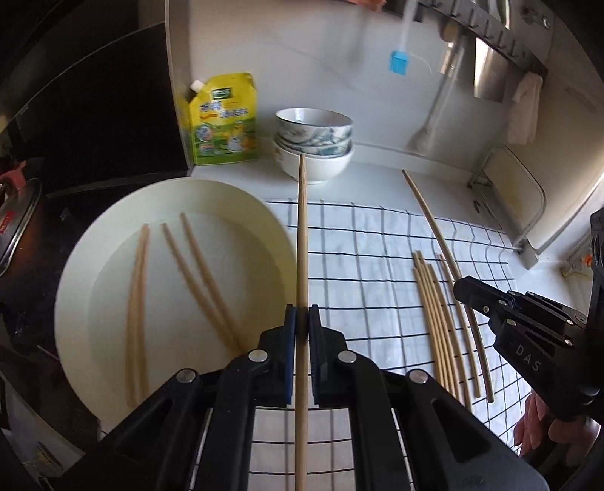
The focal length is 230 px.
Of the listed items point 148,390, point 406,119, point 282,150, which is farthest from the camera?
point 406,119

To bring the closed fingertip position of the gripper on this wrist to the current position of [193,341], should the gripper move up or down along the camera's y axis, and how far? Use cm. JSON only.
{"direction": "down", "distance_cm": 5.6}

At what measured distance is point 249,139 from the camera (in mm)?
392

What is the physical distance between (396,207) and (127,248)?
44.8 centimetres

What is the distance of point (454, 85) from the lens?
292 mm

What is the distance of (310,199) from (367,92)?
0.784 feet

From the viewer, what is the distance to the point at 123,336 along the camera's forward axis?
0.19 metres

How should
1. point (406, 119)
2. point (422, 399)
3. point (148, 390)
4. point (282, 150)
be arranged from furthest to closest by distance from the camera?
point (406, 119) → point (282, 150) → point (148, 390) → point (422, 399)

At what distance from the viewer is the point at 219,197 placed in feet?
0.90

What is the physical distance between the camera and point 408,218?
341 millimetres

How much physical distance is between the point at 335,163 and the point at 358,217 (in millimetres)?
90

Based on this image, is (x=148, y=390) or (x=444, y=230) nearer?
(x=148, y=390)

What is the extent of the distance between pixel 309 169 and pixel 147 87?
0.31 metres

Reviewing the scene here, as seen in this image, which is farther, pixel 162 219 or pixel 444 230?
pixel 444 230

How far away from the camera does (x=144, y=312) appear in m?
0.21

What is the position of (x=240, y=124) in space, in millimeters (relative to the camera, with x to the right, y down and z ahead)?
(-113, -237, 367)

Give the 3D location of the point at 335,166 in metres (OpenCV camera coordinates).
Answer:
(0.052, -0.135, 0.338)

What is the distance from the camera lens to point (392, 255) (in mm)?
326

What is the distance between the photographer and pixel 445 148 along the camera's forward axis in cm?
42.1

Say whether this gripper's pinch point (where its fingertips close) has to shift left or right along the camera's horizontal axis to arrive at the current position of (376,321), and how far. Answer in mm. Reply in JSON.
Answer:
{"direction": "right", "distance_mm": 93}

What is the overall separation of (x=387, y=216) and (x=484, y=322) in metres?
0.24

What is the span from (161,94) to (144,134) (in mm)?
87

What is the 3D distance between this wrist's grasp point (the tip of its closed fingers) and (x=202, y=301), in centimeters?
14.9

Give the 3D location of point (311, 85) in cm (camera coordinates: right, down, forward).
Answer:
(1.8, -30.1, 33.4)

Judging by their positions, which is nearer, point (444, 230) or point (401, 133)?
point (444, 230)

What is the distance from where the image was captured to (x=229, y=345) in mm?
210

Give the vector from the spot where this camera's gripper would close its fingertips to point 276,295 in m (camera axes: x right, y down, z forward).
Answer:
(-0.027, 0.011, 0.117)
